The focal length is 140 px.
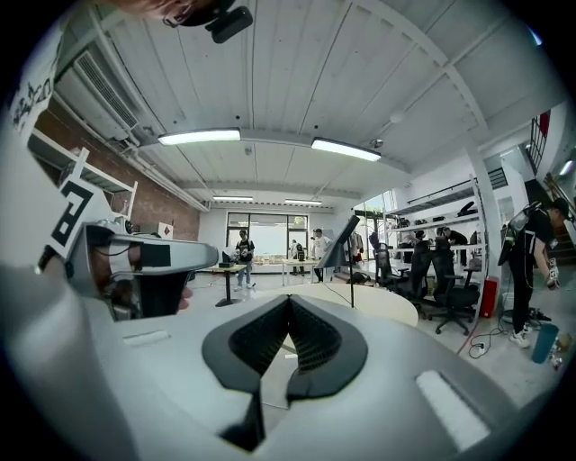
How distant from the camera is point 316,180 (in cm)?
297.6

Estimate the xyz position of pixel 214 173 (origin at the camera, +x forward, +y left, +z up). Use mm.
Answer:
(2561, 1665, 1225)

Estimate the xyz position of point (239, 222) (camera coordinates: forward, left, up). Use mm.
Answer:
(4292, 1725, 250)

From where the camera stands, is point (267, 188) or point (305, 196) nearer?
point (267, 188)

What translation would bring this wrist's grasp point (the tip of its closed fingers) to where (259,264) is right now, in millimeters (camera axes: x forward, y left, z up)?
(4145, 1049, -1039)

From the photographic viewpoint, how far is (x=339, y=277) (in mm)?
3823

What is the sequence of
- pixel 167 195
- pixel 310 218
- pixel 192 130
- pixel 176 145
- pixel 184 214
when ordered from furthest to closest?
1. pixel 310 218
2. pixel 184 214
3. pixel 167 195
4. pixel 176 145
5. pixel 192 130

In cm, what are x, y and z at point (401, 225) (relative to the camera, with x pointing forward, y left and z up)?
(226.2, -215.5, 9.7)

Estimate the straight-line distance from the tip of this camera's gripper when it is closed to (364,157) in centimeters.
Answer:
211.6

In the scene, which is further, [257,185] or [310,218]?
[310,218]

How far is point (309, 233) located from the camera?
4.511m

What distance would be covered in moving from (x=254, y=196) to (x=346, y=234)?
12.239ft

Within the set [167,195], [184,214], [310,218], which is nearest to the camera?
[167,195]

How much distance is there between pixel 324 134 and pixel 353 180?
5.228 feet

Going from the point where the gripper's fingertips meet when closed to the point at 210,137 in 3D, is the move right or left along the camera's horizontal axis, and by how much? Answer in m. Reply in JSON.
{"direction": "left", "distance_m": 0.915}

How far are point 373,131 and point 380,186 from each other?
188.3cm

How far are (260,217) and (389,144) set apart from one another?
151.71 inches

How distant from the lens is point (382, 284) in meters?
1.858

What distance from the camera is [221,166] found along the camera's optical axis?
7.643 feet

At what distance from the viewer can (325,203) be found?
4251 mm

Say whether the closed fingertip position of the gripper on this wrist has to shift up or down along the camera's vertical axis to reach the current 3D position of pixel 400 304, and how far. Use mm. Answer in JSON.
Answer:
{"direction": "down", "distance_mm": 349}

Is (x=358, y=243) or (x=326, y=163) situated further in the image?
(x=358, y=243)

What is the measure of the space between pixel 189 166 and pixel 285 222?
3.111 metres

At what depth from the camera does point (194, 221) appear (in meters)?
3.921

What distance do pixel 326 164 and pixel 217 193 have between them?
3.029m

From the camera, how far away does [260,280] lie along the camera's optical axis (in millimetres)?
3481

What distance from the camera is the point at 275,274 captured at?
167.27 inches
